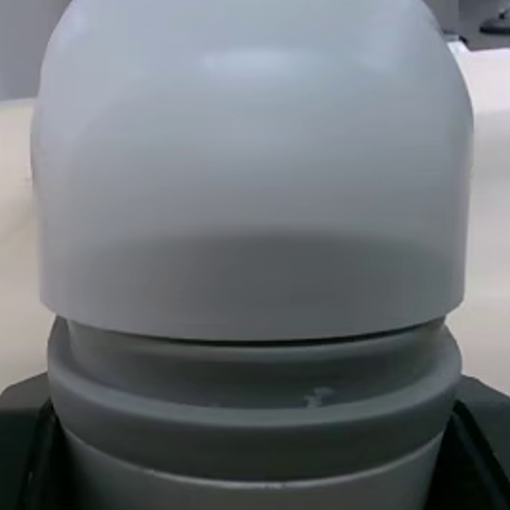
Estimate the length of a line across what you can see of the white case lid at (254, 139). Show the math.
Physical size ≈ 4.0 cm
Opposite edges: (33, 139), (470, 139)
Size in pixels = 470 - 33 = 437 px
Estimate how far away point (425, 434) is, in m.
0.068
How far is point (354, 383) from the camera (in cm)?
6.3
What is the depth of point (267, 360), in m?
0.062
